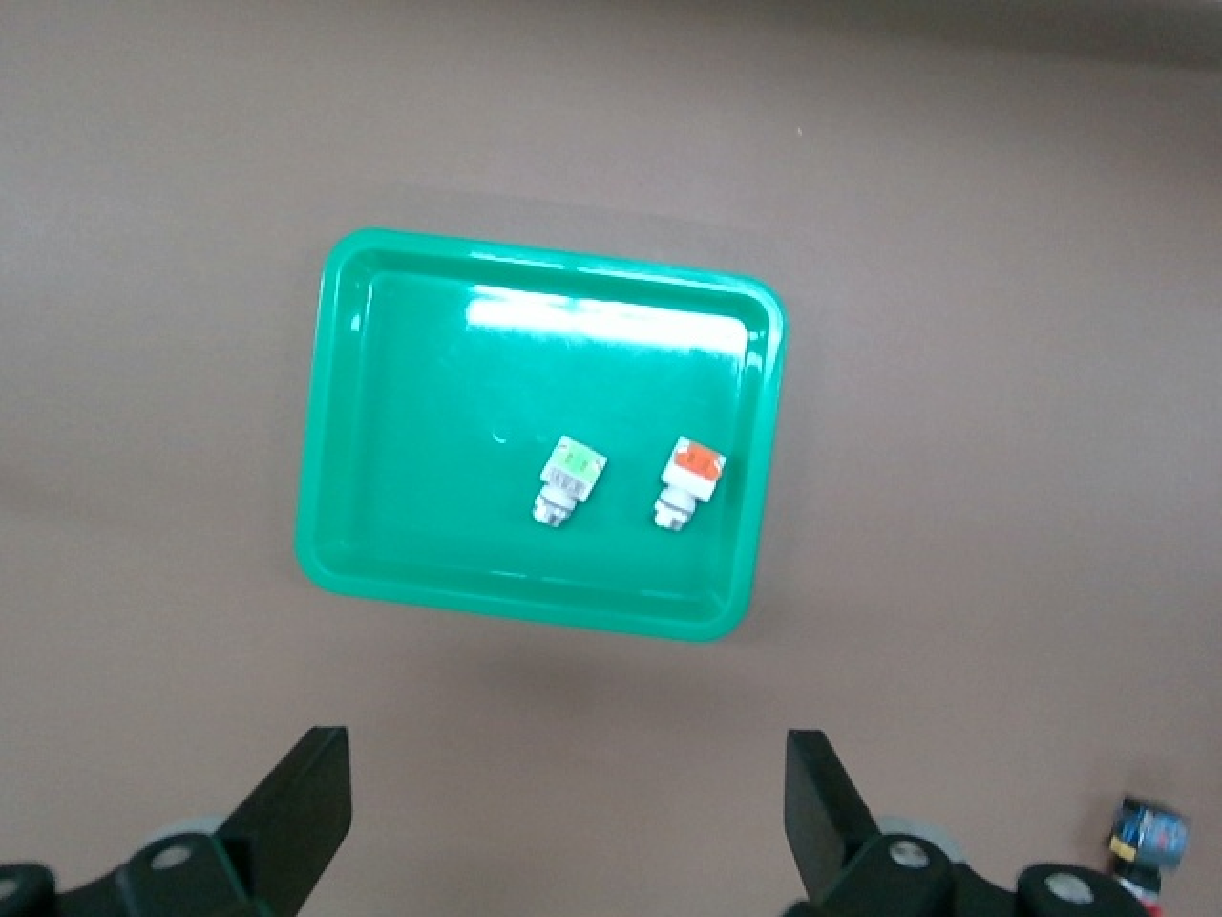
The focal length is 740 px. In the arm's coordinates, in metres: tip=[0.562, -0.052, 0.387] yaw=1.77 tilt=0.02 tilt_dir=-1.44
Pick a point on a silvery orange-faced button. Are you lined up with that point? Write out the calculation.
Silvery orange-faced button: at (688, 478)
Going straight down, the gripper lands at: (616, 504)
Offset right in the picture ≈ 0.052 m
Offset up in the picture ≈ 0.021 m
Picture right, in the arm's axes = (cos(yaw), sin(yaw)) = (cos(1.77), sin(1.77)) = (-0.198, 0.980)
Picture up, in the arm's axes = (-sin(yaw), cos(yaw)) = (-0.980, -0.198)
Move = offset right × picture right + offset up × picture up = 0.052 × (-0.198, 0.980) + 0.021 × (-0.980, -0.198) = (-0.031, 0.047) m
New position = tip + move = (0.562, -0.052) + (-0.031, 0.047) = (0.531, -0.005) m
Distance to move = √((-0.031)² + 0.047²) = 0.056 m
Lined up (within 0.02 m)? 0.056 ≥ 0.02, so no
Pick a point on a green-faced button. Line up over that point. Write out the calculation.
Green-faced button: at (568, 478)
Going straight down, the gripper lands at: (616, 504)
Offset right in the picture ≈ -0.033 m
Offset up in the picture ≈ 0.023 m
Picture right, in the arm's axes = (cos(yaw), sin(yaw)) = (cos(1.77), sin(1.77)) = (-0.198, 0.980)
Picture up, in the arm's axes = (-sin(yaw), cos(yaw)) = (-0.980, -0.198)
Move = offset right × picture right + offset up × picture up = -0.033 × (-0.198, 0.980) + 0.023 × (-0.980, -0.198) = (-0.016, -0.037) m
New position = tip + move = (0.562, -0.052) + (-0.016, -0.037) = (0.546, -0.089) m
Distance to move = √((-0.016)² + (-0.037)²) = 0.040 m
Lined up before moving (within 0.02 m)? 0.040 ≥ 0.02, so no
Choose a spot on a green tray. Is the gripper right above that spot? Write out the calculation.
Green tray: at (421, 423)
Going straight down, the gripper lands at: (616, 504)
Offset right in the picture ≈ -0.145 m
Offset up in the picture ≈ 0.063 m
Picture right, in the arm's axes = (cos(yaw), sin(yaw)) = (cos(1.77), sin(1.77)) = (-0.198, 0.980)
Picture up, in the arm's axes = (-sin(yaw), cos(yaw)) = (-0.980, -0.198)
Move = offset right × picture right + offset up × picture up = -0.145 × (-0.198, 0.980) + 0.063 × (-0.980, -0.198) = (-0.033, -0.155) m
New position = tip + move = (0.562, -0.052) + (-0.033, -0.155) = (0.529, -0.207) m
Distance to move = √((-0.033)² + (-0.155)²) = 0.158 m
Lined up (within 0.02 m)? 0.158 ≥ 0.02, so no
